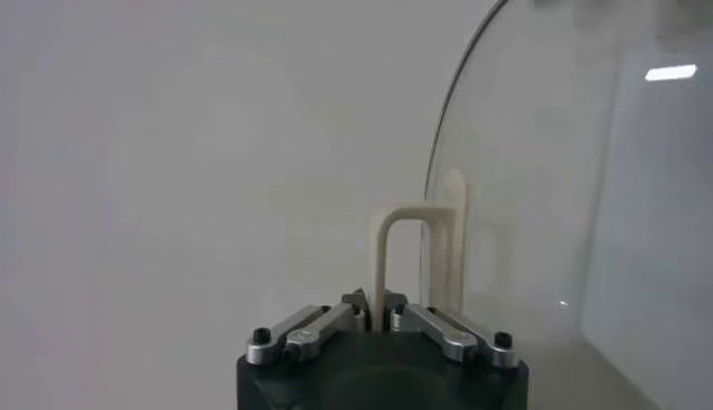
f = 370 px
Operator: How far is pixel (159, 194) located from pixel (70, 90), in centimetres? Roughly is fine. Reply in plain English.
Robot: Pixel (159, 194) and pixel (70, 90) sit about 20 cm from each other.
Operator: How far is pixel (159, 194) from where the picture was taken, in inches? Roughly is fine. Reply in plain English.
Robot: Seen from the camera, pixel (159, 194) lies at a depth of 22 in.
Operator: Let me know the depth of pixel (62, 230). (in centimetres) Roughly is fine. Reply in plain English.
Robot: The range from the camera to pixel (62, 230) is 57 cm.
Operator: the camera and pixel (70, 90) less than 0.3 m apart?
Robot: no
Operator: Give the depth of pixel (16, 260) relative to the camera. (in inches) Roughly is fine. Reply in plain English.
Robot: From where the picture was taken, pixel (16, 260) is about 23 in away.
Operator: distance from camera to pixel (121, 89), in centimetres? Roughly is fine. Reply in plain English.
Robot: Along the camera's viewing axis, pixel (121, 89) is 53 cm out.
